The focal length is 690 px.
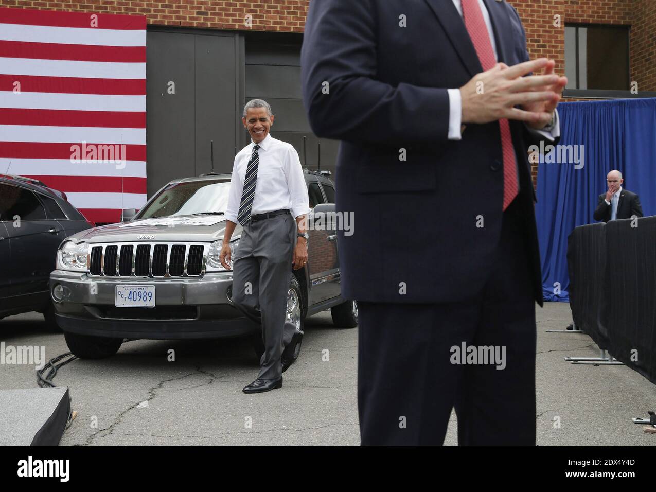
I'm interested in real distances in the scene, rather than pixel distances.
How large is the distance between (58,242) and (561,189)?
333 inches

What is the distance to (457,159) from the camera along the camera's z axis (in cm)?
156

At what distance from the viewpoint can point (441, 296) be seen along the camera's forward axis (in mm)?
1548

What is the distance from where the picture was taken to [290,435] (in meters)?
3.83

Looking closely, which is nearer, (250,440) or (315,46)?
(315,46)

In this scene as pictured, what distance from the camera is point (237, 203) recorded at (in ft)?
16.7

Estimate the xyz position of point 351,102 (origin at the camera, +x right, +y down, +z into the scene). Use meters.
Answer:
(0.05, -0.31, 1.50)

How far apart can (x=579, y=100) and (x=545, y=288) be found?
344 cm

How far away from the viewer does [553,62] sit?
1.66 m

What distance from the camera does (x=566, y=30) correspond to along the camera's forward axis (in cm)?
1299

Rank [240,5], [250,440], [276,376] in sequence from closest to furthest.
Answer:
[250,440], [276,376], [240,5]

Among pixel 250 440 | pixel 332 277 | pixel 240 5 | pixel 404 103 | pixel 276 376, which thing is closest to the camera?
pixel 404 103

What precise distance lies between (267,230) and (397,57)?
11.1 ft

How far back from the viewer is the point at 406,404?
5.19 feet

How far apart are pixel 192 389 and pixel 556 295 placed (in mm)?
8585

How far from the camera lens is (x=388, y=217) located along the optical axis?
1571mm

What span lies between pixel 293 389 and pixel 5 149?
7547mm

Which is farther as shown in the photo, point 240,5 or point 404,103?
point 240,5

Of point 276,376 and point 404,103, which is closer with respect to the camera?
point 404,103

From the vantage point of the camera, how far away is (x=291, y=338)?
546 cm

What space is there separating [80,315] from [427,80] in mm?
4687

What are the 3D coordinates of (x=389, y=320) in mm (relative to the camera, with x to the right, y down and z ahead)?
(141, 171, 1581)

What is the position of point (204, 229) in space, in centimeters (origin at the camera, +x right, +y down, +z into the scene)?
(-102, -14, 561)
